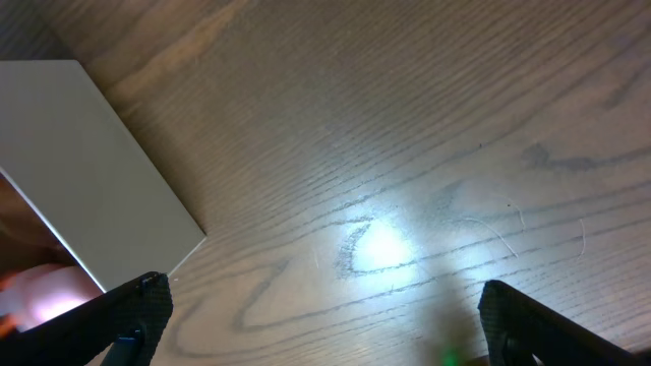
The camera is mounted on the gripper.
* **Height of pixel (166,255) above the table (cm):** 5.0
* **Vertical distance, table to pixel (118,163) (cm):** 3.8
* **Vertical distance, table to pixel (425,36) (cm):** 0.0
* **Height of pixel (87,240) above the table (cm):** 9.6
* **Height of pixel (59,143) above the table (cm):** 6.7
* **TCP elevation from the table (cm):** 16.9
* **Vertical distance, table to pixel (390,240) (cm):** 0.0
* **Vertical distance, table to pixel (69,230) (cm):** 10.2
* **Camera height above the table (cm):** 24.4
